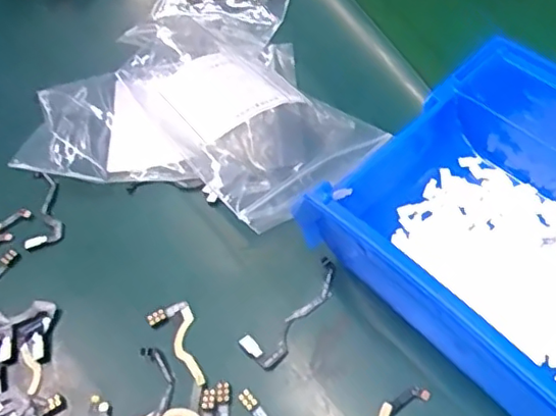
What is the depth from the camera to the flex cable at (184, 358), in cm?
26.0
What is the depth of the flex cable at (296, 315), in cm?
26.8
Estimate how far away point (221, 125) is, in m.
0.295
